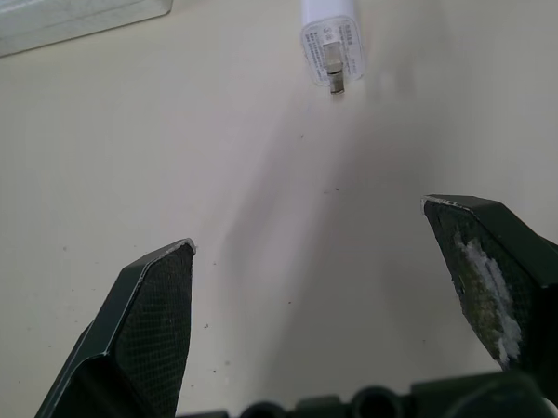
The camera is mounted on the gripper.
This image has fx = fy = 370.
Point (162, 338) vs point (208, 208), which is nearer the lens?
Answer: That's point (162, 338).
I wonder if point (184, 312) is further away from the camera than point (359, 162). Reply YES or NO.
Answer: NO
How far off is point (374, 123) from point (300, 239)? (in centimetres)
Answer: roughly 5.8 cm
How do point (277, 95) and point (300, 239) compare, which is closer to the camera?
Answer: Going with point (300, 239).
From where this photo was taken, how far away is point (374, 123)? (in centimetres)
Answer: 15.2 cm.
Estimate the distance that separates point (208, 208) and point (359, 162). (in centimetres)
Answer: They're about 6.6 cm apart.
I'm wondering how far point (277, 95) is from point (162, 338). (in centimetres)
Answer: Somewhere around 13.0 cm.
